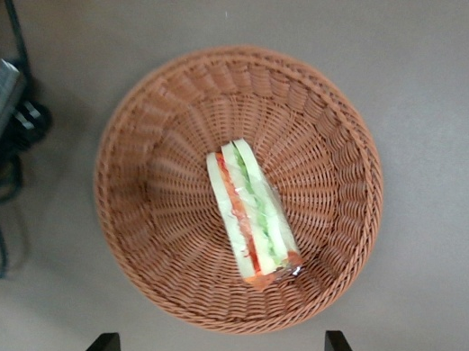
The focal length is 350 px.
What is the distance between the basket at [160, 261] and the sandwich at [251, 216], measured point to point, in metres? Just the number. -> 0.153
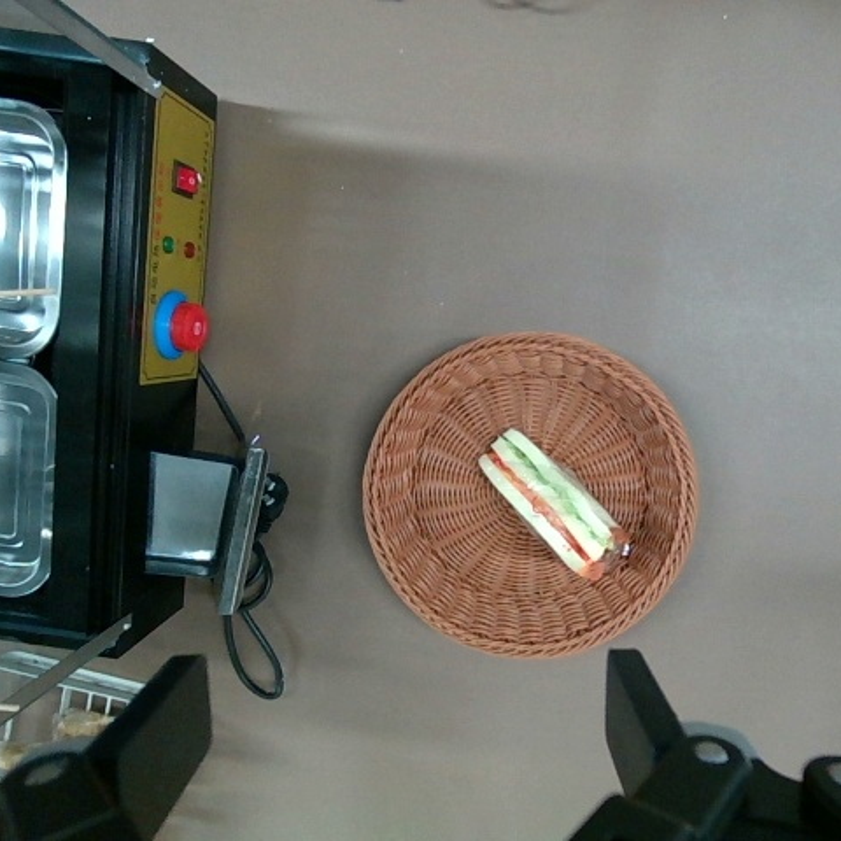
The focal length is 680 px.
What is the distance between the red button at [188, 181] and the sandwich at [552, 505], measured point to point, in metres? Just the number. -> 0.406
